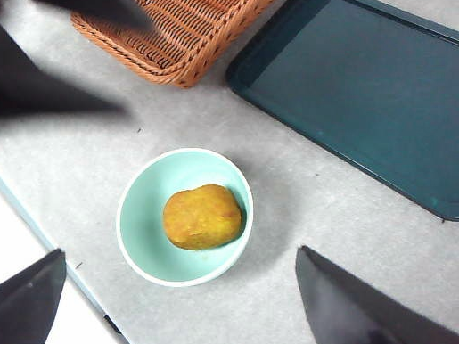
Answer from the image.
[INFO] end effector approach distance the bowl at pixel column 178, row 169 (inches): 9.9
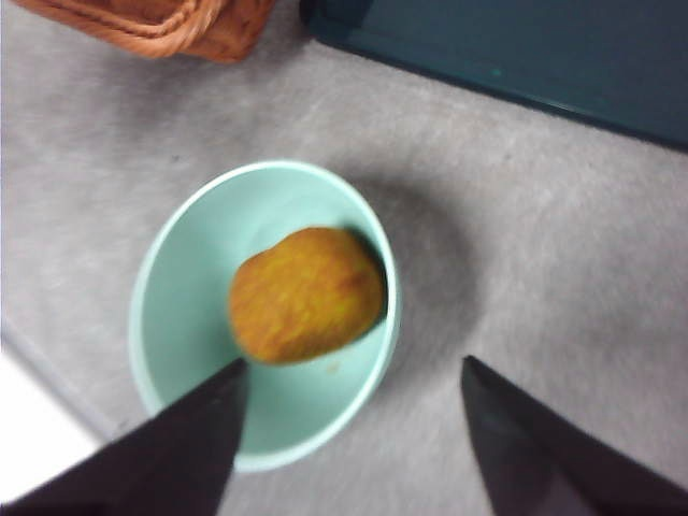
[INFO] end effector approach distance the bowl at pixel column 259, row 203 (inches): 4.6
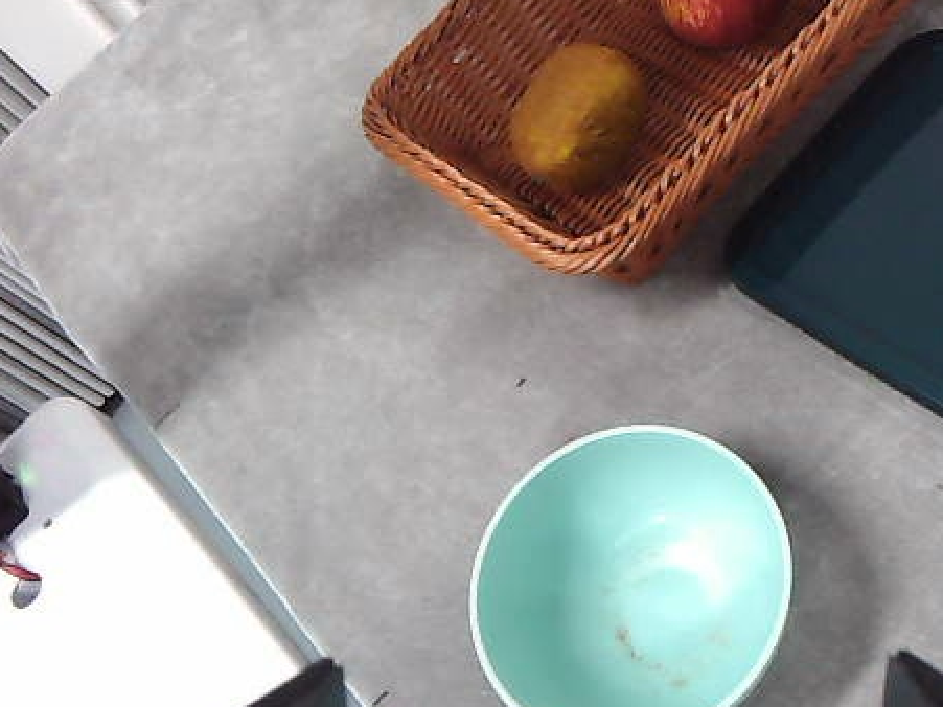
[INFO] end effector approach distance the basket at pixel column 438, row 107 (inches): 17.0
